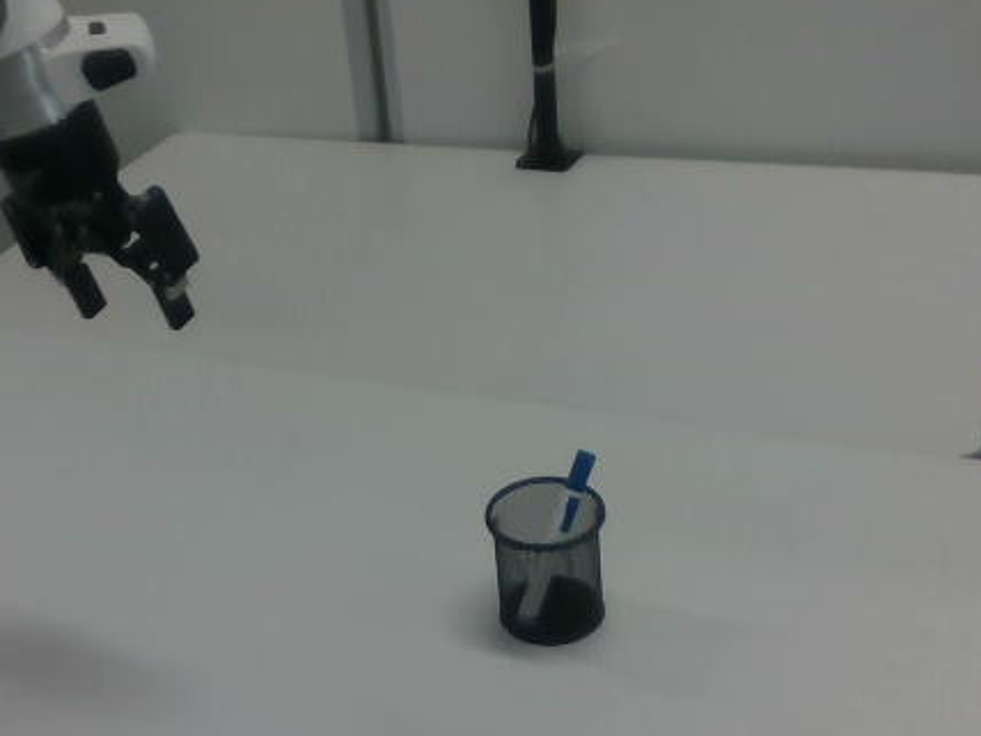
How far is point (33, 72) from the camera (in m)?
0.850
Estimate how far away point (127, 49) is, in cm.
86.2
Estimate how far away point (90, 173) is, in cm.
90.2
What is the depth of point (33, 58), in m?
0.847
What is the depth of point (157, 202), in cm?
90.8
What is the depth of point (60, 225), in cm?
94.4
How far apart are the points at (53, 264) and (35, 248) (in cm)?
1.8
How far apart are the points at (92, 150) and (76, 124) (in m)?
0.020
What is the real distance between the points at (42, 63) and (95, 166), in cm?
7.8
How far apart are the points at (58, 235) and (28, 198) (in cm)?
4.8
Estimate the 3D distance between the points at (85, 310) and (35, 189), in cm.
13.7
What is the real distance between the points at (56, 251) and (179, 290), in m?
0.095
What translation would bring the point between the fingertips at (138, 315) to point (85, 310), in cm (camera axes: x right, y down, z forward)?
-4.1, -0.5, 1.7
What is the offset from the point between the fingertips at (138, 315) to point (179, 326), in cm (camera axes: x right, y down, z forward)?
3.4, 1.1, -3.5
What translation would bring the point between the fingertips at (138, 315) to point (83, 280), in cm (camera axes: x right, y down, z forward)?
-4.2, -2.6, 1.2
